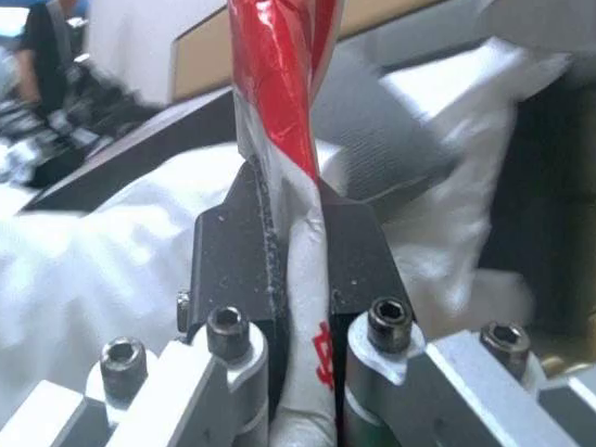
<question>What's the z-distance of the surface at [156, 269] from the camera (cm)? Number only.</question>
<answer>40.7</answer>
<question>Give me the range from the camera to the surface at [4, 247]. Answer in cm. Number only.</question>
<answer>35.5</answer>
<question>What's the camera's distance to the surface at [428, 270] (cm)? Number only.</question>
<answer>61.8</answer>
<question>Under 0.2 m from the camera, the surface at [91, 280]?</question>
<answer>Nope.</answer>
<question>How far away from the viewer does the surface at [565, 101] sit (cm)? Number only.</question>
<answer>76.7</answer>
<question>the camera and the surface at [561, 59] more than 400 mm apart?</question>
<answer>Yep.</answer>
